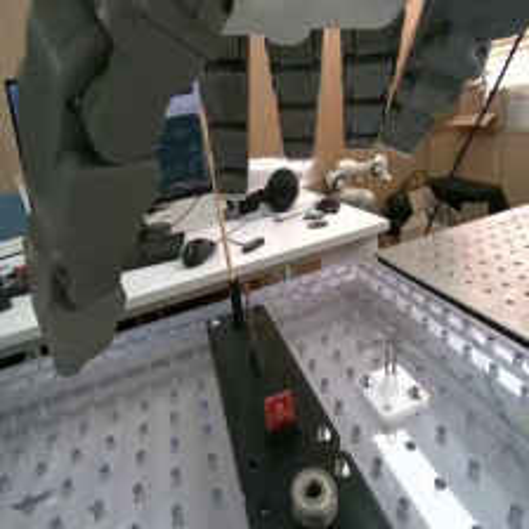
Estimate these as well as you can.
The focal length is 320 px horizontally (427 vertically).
If the photo is revealed on screen with an upward wipe, which of the round metal fitting or the white bracket shows up first? The round metal fitting
With sorted(objs, key=lambda o: o.x), would the white bracket appear before or after a detection at the image's centre column? After
